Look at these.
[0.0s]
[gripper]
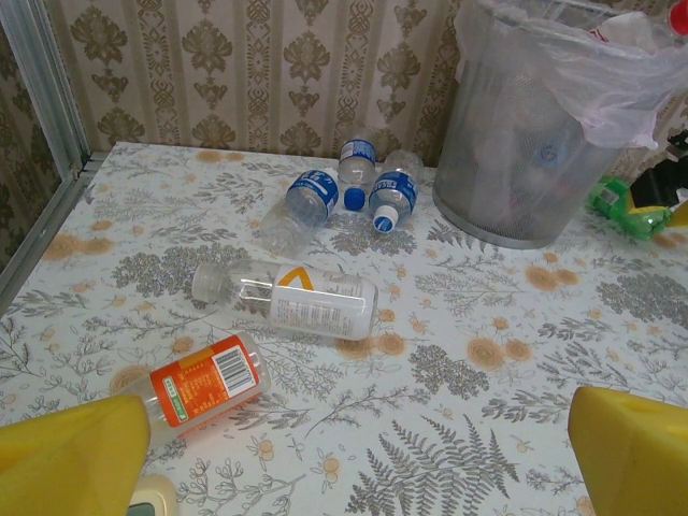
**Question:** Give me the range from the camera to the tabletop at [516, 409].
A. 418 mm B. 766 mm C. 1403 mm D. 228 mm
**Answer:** A. 418 mm

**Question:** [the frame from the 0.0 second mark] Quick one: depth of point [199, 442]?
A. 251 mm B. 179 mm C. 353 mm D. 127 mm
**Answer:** C. 353 mm

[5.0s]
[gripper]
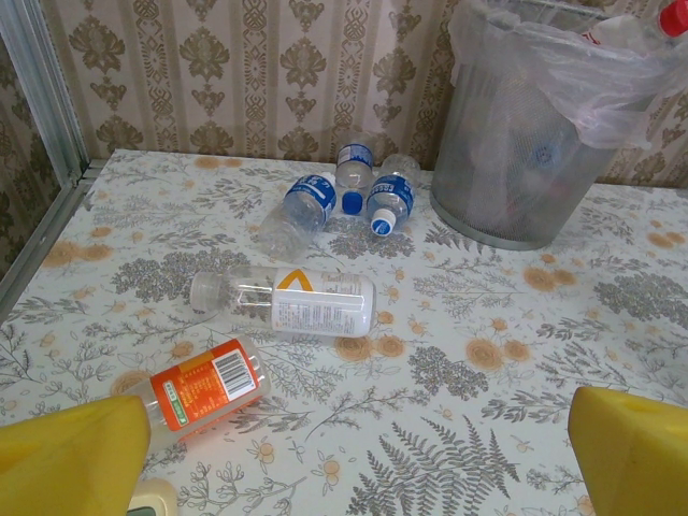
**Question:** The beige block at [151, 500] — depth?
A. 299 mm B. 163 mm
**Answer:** A. 299 mm

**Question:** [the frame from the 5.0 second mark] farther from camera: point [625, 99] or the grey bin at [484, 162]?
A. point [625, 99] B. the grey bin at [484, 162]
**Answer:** B. the grey bin at [484, 162]

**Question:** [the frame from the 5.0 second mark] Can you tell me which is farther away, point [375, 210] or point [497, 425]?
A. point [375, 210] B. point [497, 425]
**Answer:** A. point [375, 210]

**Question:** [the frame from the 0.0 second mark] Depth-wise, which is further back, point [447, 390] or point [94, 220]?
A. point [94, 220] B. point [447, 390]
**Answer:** A. point [94, 220]

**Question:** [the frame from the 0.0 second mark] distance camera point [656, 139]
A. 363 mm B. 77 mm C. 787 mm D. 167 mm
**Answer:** C. 787 mm

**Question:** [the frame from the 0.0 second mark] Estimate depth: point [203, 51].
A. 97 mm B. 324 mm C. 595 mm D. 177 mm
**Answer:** C. 595 mm

